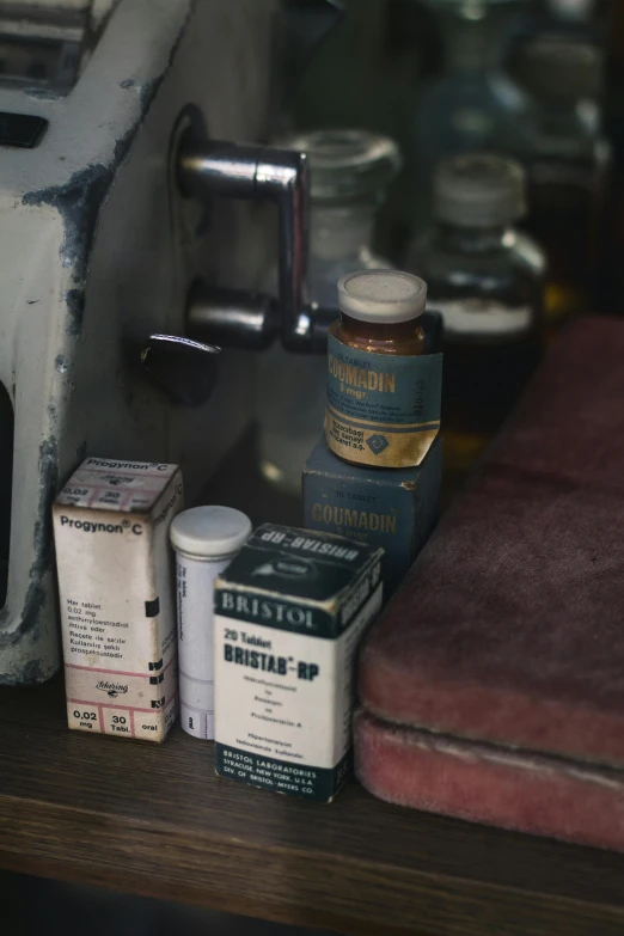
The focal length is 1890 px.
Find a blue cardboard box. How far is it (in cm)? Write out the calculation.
Location: (374, 505)
Endpoints: (304, 479), (434, 525)
Size in pixels = √((434 - 304)² + (525 - 479)²) = 138 px
Real size ≈ 3.9 cm
Depth = focal length · real size / size in pixels = 1890 · 3.9 / 138 = 53.4 cm
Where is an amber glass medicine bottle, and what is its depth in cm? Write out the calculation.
Location: (380, 373)
Endpoints: (380, 270), (383, 466)
Size in pixels = √((383 - 380)² + (466 - 270)²) = 196 px
Real size ≈ 5.5 cm
Depth = focal length · real size / size in pixels = 1890 · 5.5 / 196 = 53.0 cm
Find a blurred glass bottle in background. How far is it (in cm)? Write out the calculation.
Location: (331, 258)
Endpoints: (274, 481), (360, 133)
Size in pixels = √((360 - 274)² + (481 - 133)²) = 358 px
Real size ≈ 12.4 cm
Depth = focal length · real size / size in pixels = 1890 · 12.4 / 358 = 65.5 cm
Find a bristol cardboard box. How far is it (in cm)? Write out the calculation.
Location: (292, 659)
Endpoints: (275, 790), (306, 532)
Size in pixels = √((306 - 275)² + (790 - 532)²) = 260 px
Real size ≈ 6.9 cm
Depth = focal length · real size / size in pixels = 1890 · 6.9 / 260 = 50.2 cm
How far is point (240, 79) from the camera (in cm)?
62.5
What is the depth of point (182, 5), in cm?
57.2
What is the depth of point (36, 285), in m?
0.520
